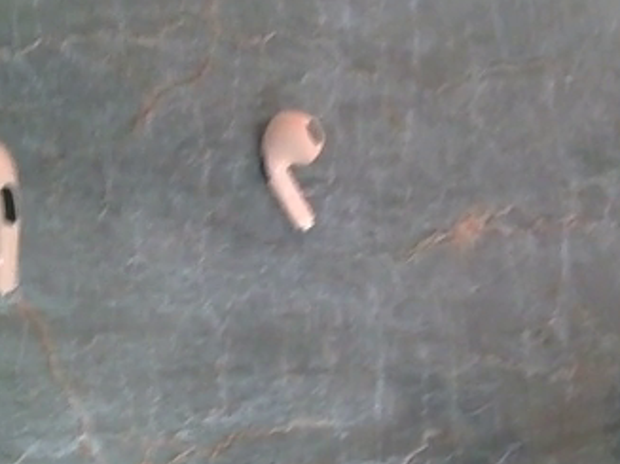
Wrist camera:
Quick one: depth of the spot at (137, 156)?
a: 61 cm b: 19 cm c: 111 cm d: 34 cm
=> b
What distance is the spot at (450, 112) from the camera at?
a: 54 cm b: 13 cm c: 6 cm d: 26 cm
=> d
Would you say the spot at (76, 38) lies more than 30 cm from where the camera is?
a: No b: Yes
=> a
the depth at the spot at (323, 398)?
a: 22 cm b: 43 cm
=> a
